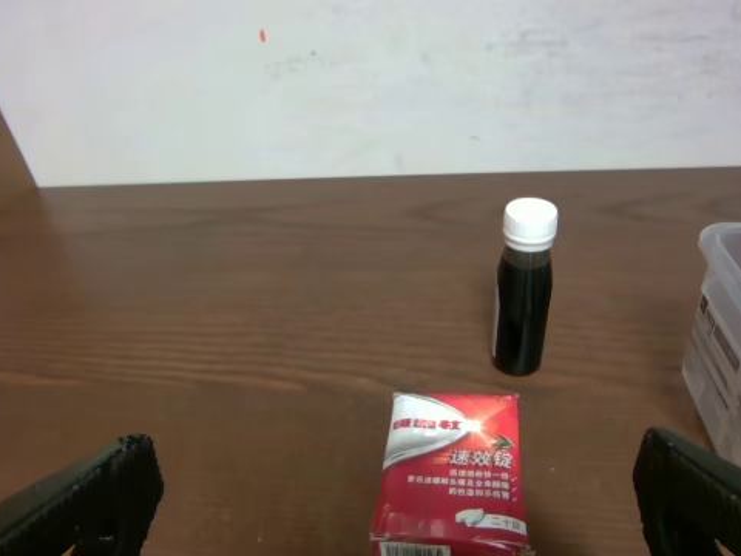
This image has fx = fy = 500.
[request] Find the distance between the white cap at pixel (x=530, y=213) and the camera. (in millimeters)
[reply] I'd say 281 millimeters.
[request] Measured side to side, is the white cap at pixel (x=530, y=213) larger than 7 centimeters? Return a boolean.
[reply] False
